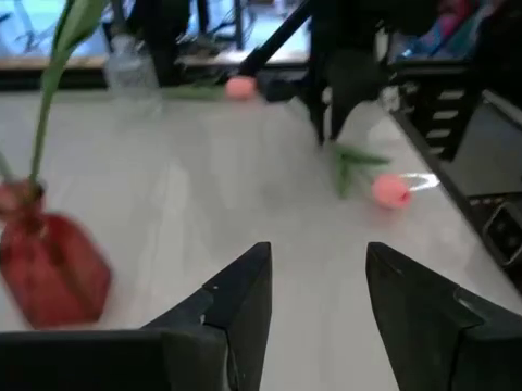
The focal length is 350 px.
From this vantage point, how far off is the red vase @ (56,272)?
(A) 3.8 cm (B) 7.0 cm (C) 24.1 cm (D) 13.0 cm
(C)
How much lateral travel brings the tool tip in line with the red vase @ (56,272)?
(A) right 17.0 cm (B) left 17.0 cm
(B)
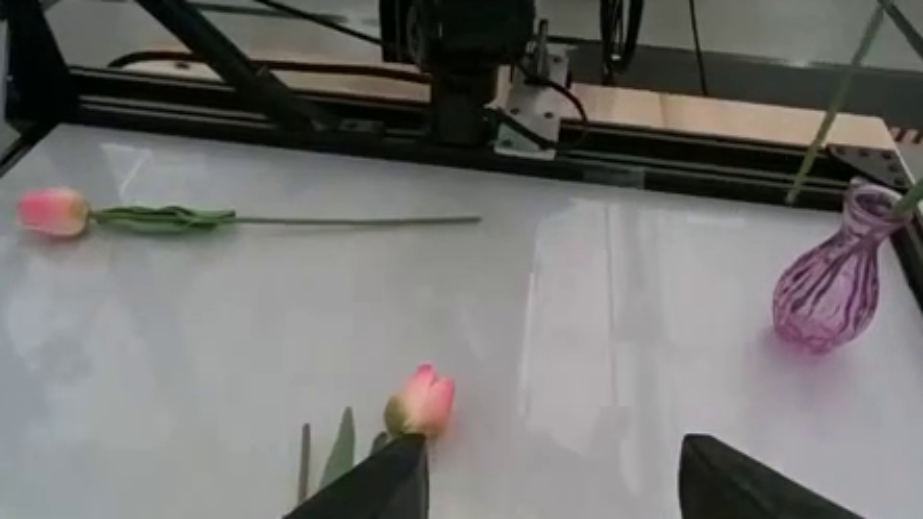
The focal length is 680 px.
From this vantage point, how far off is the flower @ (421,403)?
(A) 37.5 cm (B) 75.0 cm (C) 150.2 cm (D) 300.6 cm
(A)
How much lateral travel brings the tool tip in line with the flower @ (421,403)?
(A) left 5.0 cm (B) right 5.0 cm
(A)
